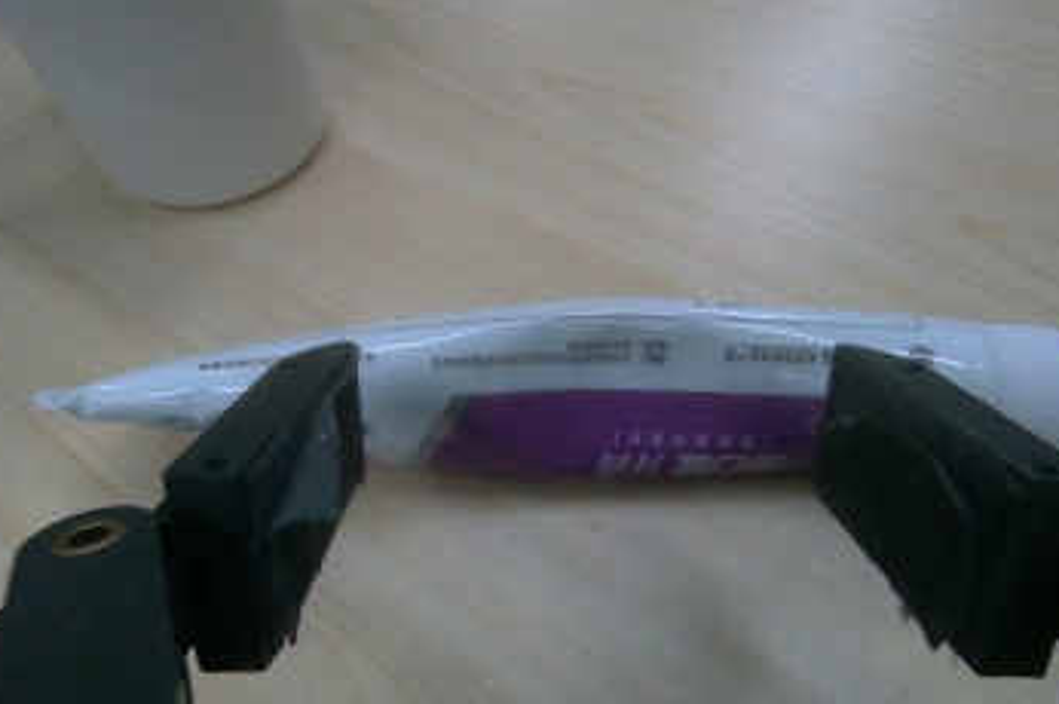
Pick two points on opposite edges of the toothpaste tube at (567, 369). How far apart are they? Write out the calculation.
Actual span ≈ 3.5 cm
Edge pixels: (567, 304), (567, 475)
Span in pixels = 475 - 304 = 171 px
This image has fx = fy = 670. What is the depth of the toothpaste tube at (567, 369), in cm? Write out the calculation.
Distance from the camera = focal length × actual span / span in pixels = 670 × 3.5 / 171 = 13.7 cm
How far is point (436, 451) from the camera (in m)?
0.132
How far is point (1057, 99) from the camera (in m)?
0.224
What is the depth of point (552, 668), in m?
0.123
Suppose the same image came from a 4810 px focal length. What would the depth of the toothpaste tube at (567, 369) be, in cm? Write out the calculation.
Distance from the camera = focal length × actual span / span in pixels = 4810 × 3.5 / 171 = 98.5 cm
